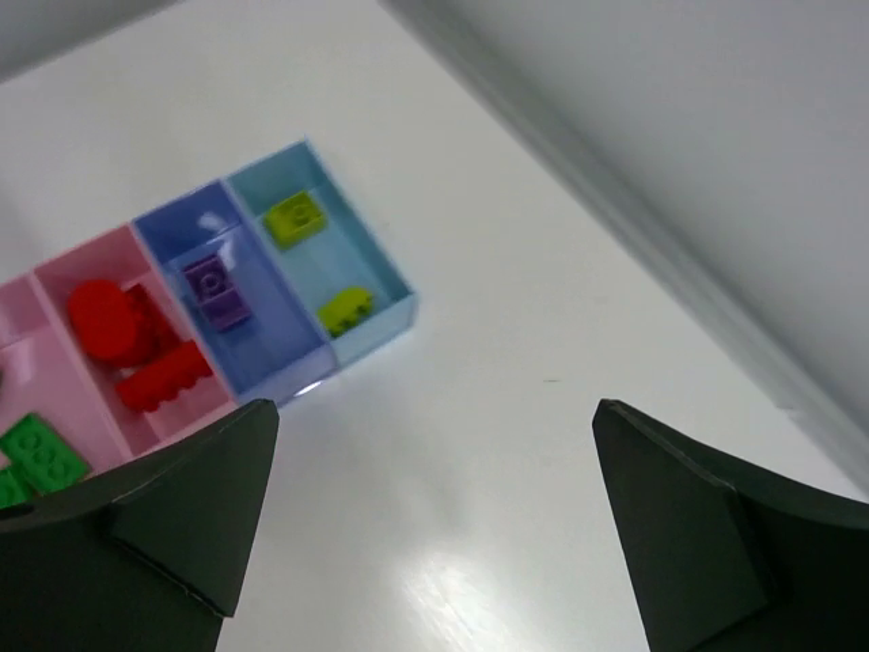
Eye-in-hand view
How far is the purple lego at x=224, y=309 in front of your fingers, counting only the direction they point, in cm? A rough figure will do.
Around 21 centimeters
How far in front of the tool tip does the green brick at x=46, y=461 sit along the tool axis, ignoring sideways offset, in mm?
Around 103 millimeters
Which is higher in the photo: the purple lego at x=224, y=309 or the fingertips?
The purple lego at x=224, y=309
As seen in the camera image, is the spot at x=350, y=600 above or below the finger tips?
Below
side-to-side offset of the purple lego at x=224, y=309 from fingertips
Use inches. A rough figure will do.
Left 7 inches
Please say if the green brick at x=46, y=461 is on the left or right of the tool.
Left
